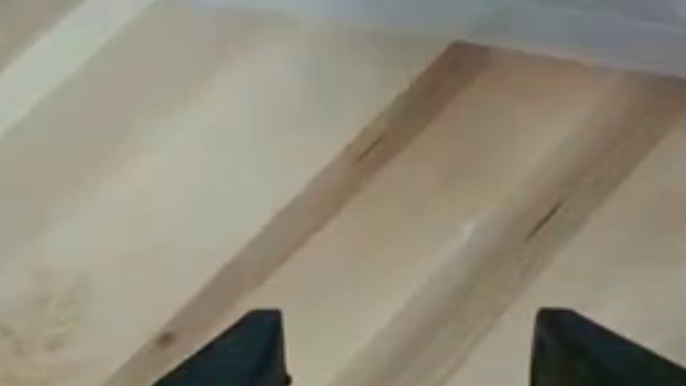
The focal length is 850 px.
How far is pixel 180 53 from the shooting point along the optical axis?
0.284 metres

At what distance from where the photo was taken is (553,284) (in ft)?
0.760

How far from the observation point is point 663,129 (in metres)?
0.248

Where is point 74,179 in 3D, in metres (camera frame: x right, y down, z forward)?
(-0.085, -0.004, 0.265)

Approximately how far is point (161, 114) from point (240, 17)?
0.144 feet

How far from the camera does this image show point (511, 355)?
22.4 cm

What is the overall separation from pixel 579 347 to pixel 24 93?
24.1 centimetres

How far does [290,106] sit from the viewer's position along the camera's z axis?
10.56 inches

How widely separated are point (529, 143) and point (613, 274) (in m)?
0.046

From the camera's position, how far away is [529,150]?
250 mm

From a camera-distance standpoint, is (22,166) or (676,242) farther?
(22,166)

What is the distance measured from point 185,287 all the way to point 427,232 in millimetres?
71

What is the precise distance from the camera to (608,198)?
0.789 feet

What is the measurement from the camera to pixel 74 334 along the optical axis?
0.240 meters

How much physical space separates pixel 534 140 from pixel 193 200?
0.339 feet

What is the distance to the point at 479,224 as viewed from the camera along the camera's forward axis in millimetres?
242

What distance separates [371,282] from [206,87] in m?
0.088

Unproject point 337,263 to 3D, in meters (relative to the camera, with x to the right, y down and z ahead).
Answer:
(-0.002, 0.020, 0.242)

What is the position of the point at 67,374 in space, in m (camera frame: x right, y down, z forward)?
(-0.078, 0.051, 0.235)

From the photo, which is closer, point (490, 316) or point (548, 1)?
point (490, 316)
